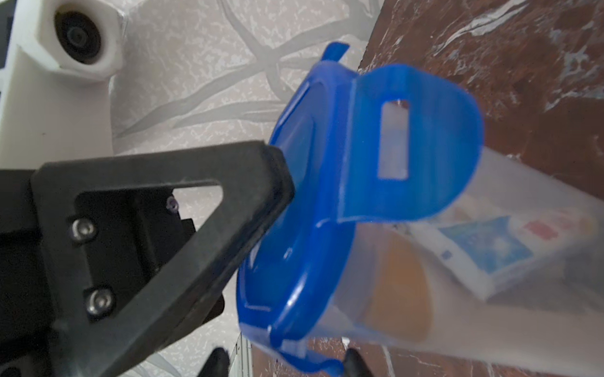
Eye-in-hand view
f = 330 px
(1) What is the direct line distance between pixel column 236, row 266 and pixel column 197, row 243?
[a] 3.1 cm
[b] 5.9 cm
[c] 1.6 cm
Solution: [c] 1.6 cm
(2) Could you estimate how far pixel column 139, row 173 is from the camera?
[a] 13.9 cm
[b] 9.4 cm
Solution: [b] 9.4 cm
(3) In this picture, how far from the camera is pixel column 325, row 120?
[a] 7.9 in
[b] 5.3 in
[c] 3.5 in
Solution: [c] 3.5 in
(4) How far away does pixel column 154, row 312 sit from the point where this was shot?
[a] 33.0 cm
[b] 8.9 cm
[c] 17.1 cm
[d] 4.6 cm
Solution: [b] 8.9 cm
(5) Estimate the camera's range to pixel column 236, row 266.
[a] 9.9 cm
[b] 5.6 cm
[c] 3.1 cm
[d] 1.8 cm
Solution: [a] 9.9 cm
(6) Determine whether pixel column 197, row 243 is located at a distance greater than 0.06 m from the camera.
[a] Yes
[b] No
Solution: [a] Yes
